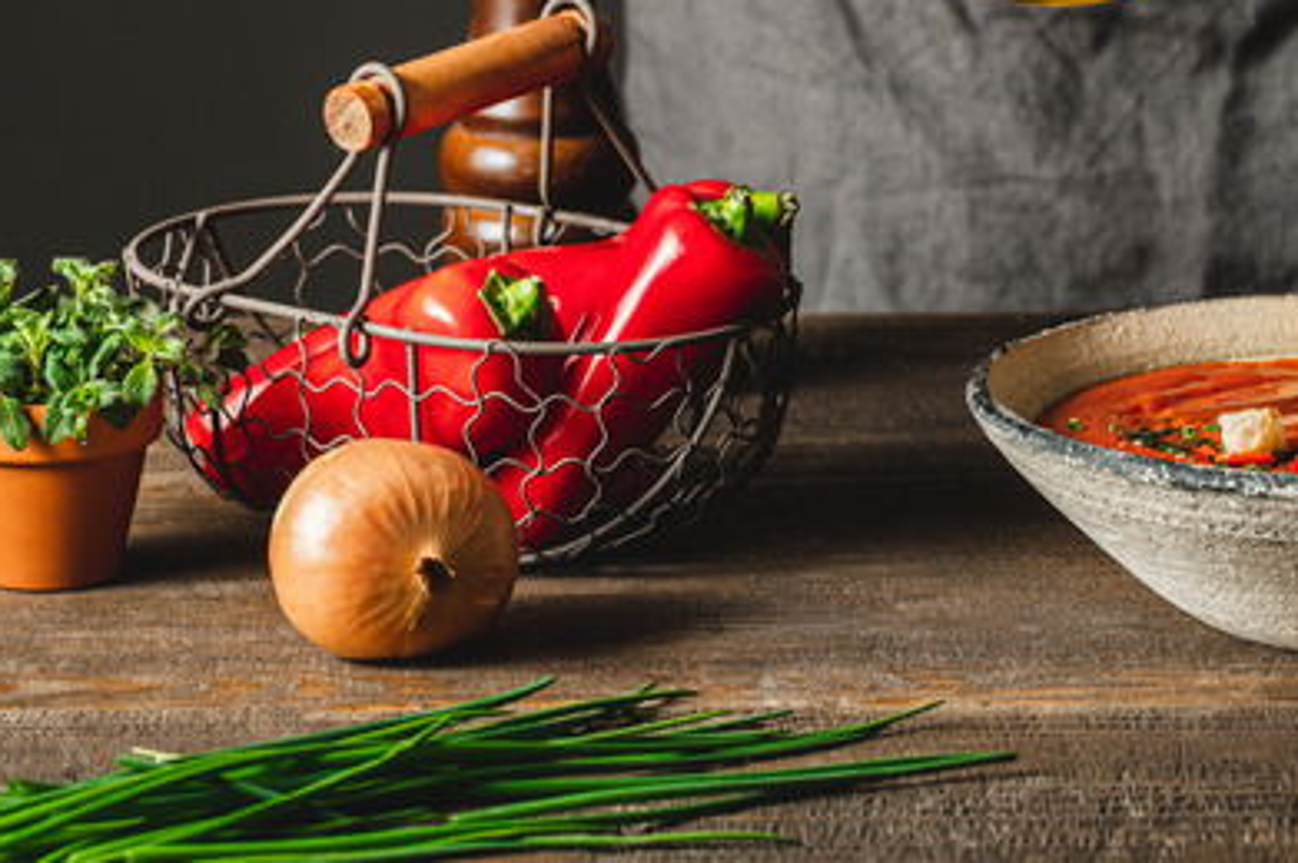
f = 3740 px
Operator: Checking: how far is the red bell pepper at pixel (386, 383) from my camera right now?
Robot: 101.0 cm
Operator: What's the depth of the wire basket in this frame?
Robot: 100.0 cm
